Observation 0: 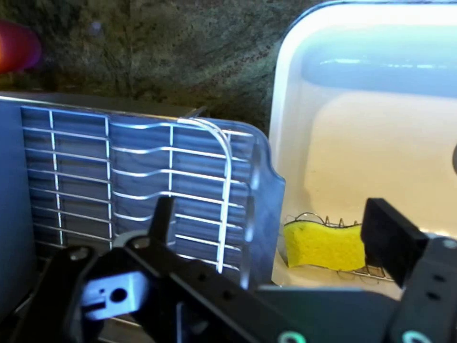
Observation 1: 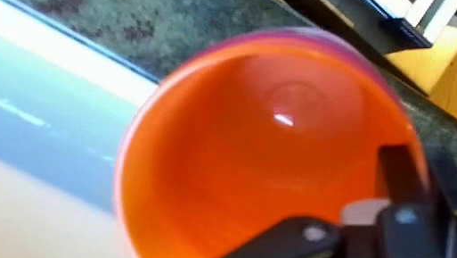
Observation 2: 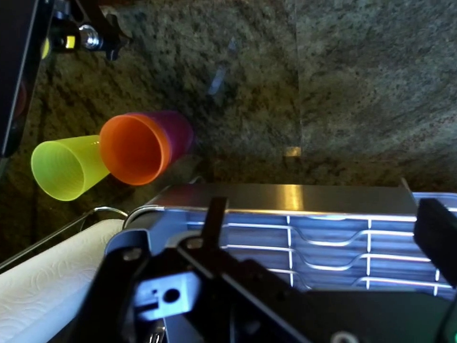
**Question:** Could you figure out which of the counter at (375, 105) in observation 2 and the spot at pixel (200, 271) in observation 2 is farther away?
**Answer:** The counter at (375, 105) in observation 2.

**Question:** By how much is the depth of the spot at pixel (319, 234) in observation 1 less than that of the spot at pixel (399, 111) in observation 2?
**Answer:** 25.7 cm.

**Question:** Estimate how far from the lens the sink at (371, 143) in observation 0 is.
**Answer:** 65.1 cm.

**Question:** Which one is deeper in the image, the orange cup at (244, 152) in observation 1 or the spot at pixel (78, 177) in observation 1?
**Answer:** The spot at pixel (78, 177) in observation 1.

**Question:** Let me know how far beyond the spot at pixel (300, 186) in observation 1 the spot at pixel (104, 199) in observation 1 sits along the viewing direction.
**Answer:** 42.2 cm.

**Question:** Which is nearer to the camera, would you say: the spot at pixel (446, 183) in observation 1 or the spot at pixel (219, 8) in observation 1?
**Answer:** The spot at pixel (446, 183) in observation 1.

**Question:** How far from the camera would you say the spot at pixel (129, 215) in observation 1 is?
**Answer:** 17.3 cm.

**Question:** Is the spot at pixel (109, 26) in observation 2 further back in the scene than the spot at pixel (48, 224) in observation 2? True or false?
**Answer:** False.

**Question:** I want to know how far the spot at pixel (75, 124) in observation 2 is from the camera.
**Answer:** 51.8 cm.

